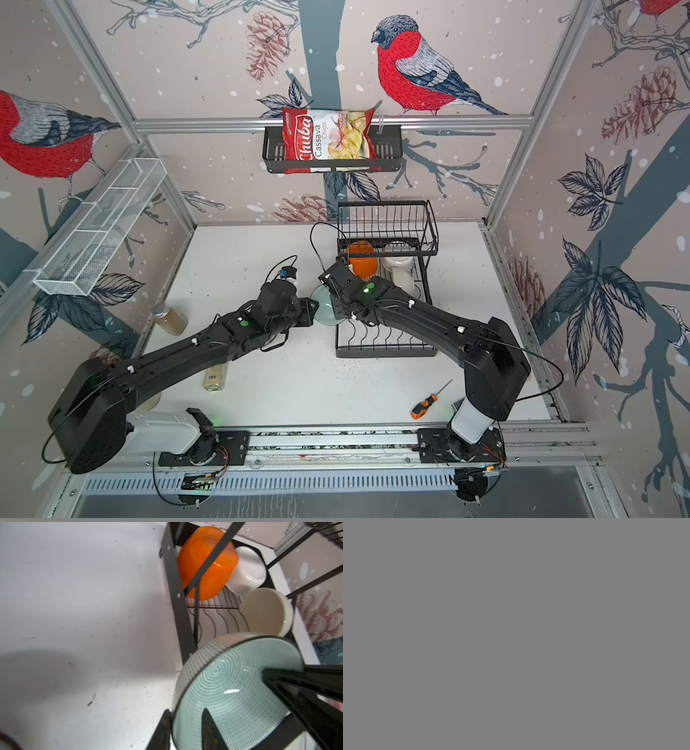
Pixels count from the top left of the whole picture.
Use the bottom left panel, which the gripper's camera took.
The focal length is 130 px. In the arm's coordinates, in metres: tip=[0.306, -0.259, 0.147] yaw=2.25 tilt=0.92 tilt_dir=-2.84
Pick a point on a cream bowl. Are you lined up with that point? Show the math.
Cream bowl: at (266, 612)
Going straight down, the gripper lands at: (180, 714)
Error right in the picture ≈ 0.213 m
Error up in the picture ≈ 0.159 m
Picture right, in the arm's axes = (cos(yaw), sin(yaw)) = (cos(2.25), sin(2.25)) = (-0.628, 0.778)
Picture up, in the arm's axes = (-sin(yaw), cos(yaw)) = (-0.778, -0.628)
Move = error right * picture right + error up * picture up = 0.213 * (-0.628, 0.778) + 0.159 * (-0.778, -0.628) = (-0.257, 0.066) m
New position = tip + move = (0.306, -0.259) + (-0.257, 0.066) = (0.049, -0.193) m
Distance to move = sqrt((-0.257)^2 + 0.066^2) = 0.265 m
Lined up (within 0.02 m)? 0.265 >= 0.02, so no
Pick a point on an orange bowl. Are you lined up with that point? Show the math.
Orange bowl: at (219, 573)
Going straight down, the gripper lands at: (180, 714)
Error right in the picture ≈ 0.089 m
Error up in the picture ≈ 0.198 m
Picture right, in the arm's axes = (cos(yaw), sin(yaw)) = (cos(2.25), sin(2.25)) = (-0.628, 0.778)
Picture up, in the arm's axes = (-sin(yaw), cos(yaw)) = (-0.778, -0.628)
Move = error right * picture right + error up * picture up = 0.089 * (-0.628, 0.778) + 0.198 * (-0.778, -0.628) = (-0.210, -0.055) m
New position = tip + move = (0.306, -0.259) + (-0.210, -0.055) = (0.096, -0.314) m
Distance to move = sqrt((-0.210)^2 + (-0.055)^2) = 0.217 m
Lined up (within 0.02 m)? 0.217 >= 0.02, so no
